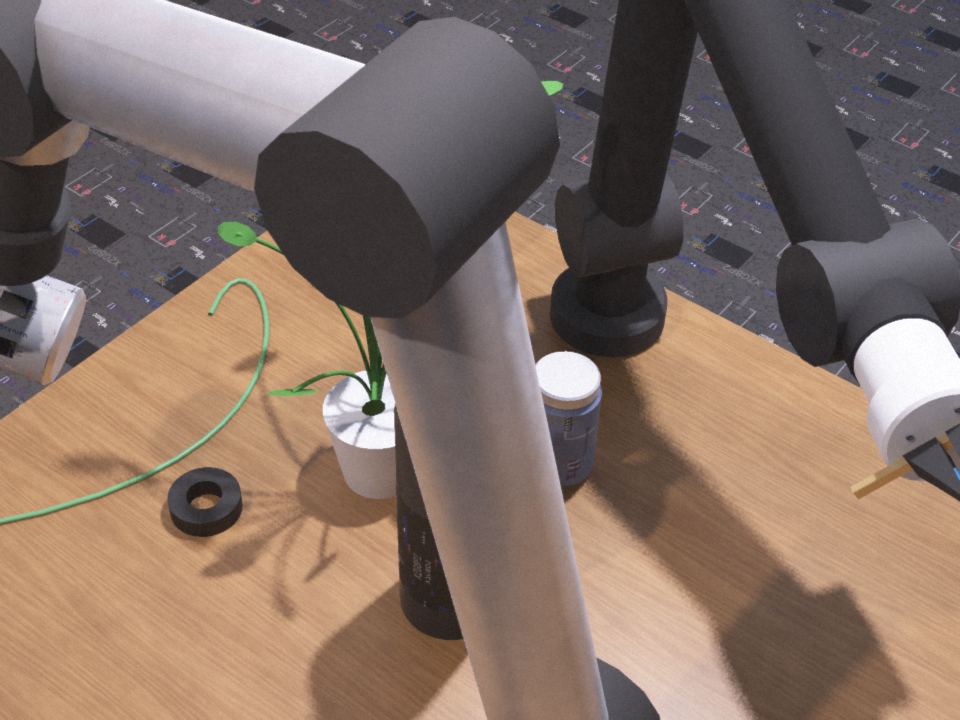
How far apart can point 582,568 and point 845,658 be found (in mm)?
230

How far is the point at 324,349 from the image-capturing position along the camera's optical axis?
1.42 meters

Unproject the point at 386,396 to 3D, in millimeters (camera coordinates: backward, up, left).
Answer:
(-1257, -32, 82)

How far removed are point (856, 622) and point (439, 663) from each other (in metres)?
0.35

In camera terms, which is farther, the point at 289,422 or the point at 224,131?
the point at 289,422

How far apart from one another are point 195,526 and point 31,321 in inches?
12.40

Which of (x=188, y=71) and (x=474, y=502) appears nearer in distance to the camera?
(x=188, y=71)

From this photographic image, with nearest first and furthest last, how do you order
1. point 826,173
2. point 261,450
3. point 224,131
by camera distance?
point 224,131, point 826,173, point 261,450

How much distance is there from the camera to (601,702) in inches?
36.07

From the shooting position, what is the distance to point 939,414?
2.913 feet

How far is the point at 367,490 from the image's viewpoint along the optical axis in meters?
1.27

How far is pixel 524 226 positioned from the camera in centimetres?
155.6

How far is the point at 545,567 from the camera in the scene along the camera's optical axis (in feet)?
2.65

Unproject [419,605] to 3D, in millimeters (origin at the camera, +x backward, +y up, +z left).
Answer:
(-1159, -200, 49)

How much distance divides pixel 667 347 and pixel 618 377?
0.07 m

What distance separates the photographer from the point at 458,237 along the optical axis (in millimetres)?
641

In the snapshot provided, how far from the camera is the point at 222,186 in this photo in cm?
260.6
